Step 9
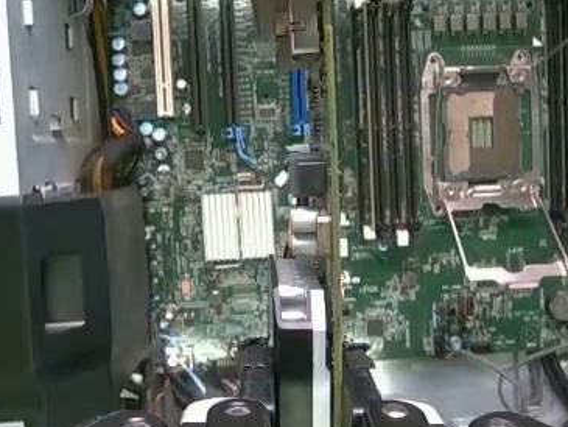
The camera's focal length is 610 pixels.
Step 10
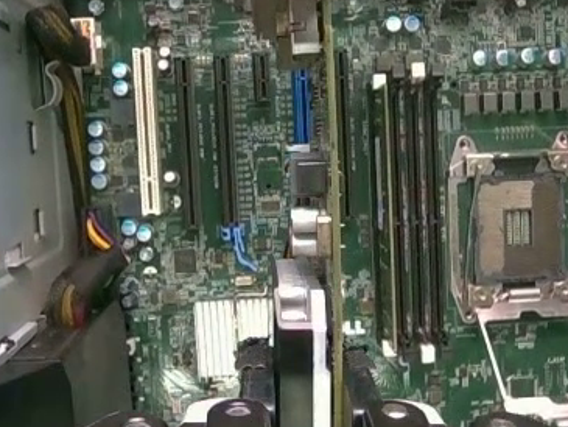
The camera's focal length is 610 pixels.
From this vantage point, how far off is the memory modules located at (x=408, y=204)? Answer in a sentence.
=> The depth of the memory modules located at (x=408, y=204) is 13.1 inches.
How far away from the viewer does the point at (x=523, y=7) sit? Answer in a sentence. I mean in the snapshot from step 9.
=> The point at (x=523, y=7) is at a depth of 15.1 inches.
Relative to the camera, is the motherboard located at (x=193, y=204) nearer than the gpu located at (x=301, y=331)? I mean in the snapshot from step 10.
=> No.
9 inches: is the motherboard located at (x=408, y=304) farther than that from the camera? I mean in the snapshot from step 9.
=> Yes.
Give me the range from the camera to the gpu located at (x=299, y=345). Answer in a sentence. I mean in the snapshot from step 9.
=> The estimated depth of the gpu located at (x=299, y=345) from the camera is 5.2 inches.
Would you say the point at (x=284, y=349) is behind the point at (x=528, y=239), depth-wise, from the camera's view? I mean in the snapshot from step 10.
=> No.
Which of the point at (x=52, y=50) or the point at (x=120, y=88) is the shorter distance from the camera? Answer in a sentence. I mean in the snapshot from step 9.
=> Between the point at (x=52, y=50) and the point at (x=120, y=88), the one more in the foreground is the point at (x=52, y=50).
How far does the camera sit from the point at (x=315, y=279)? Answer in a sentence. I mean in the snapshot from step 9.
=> The point at (x=315, y=279) lies at roughly 5.8 inches from the camera.
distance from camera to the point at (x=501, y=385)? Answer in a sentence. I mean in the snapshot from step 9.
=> The distance between the camera and the point at (x=501, y=385) comes out to 16.5 inches.
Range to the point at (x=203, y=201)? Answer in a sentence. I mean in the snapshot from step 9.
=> The camera sees the point at (x=203, y=201) at a depth of 15.0 inches.
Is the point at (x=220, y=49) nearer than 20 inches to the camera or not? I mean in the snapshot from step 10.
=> Yes.
